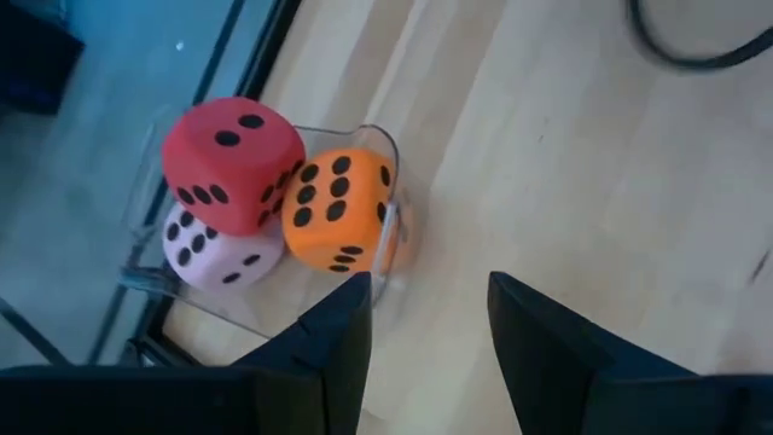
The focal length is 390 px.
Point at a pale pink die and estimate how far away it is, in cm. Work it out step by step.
Location: (220, 247)
Edges: (162, 244), (279, 258)
Size in the image = √((279 − 162)² + (258 − 244)²) = 118 px
True size ≈ 10.8 cm
Distance from the camera = focal length × true size ÷ size in the image = 390 × 10.8 ÷ 118 = 35.7 cm
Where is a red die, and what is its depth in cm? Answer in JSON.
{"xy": [232, 163], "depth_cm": 29.3}
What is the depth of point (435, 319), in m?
0.354
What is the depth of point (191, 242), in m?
0.351
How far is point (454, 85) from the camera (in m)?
0.383
